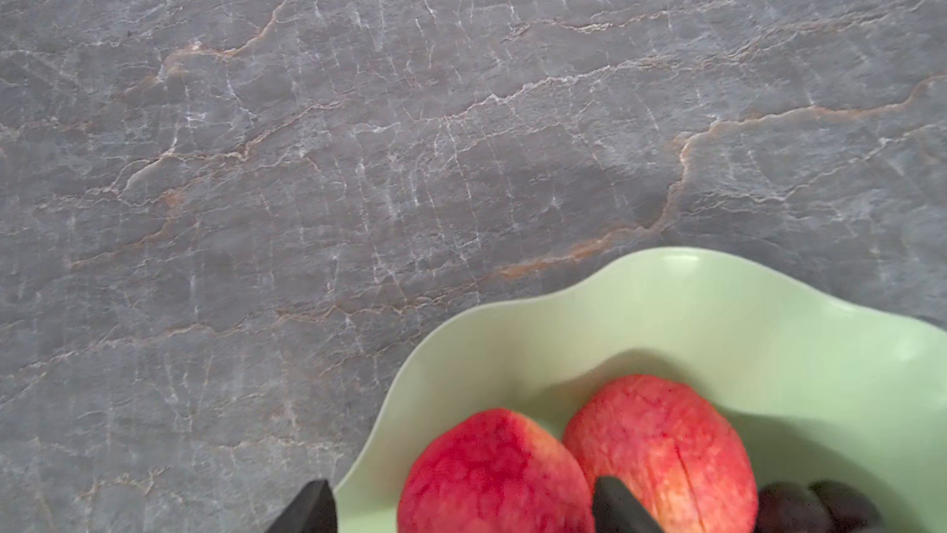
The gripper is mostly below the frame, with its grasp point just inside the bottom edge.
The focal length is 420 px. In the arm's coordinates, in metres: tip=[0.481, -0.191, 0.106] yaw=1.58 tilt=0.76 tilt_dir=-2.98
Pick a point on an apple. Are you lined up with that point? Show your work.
Apple: pixel (494, 527)
Where the gripper would land if it went straight down: (446, 509)
Error right in the picture ≈ 0.011 m
Error up in the picture ≈ -0.003 m
Picture right, in the arm's axes = (cos(yaw), sin(yaw)) = (cos(1.58), sin(1.58)) = (-0.009, 1.000)
Picture up, in the arm's axes = (-sin(yaw), cos(yaw)) = (-1.000, -0.009)
Move = error right × picture right + error up × picture up = 0.011 × (-0.009, 1.000) + (-0.003) × (-1.000, -0.009) = (0.003, 0.011) m
Target = tip + move = (0.481, -0.191) + (0.003, 0.011) = (0.484, -0.180) m
Length of the move = √(0.003² + 0.011²) = 0.011 m
Lined up (within 0.02 m)? 0.011 < 0.02, so yes
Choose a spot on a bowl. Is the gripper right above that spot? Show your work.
Bowl: pixel (687, 302)
Where the gripper would land if it went straight down: (446, 509)
Error right in the picture ≈ 0.071 m
Error up in the picture ≈ 0.049 m
Picture right, in the arm's axes = (cos(yaw), sin(yaw)) = (cos(1.58), sin(1.58)) = (-0.009, 1.000)
Picture up, in the arm's axes = (-sin(yaw), cos(yaw)) = (-1.000, -0.009)
Move = error right × picture right + error up × picture up = 0.071 × (-0.009, 1.000) + 0.049 × (-1.000, -0.009) = (-0.050, 0.071) m
Target = tip + move = (0.481, -0.191) + (-0.050, 0.071) = (0.431, -0.120) m
Length of the move = √((-0.050)² + 0.071²) = 0.087 m
Lined up (within 0.02 m)? 0.087 ≥ 0.02, so no
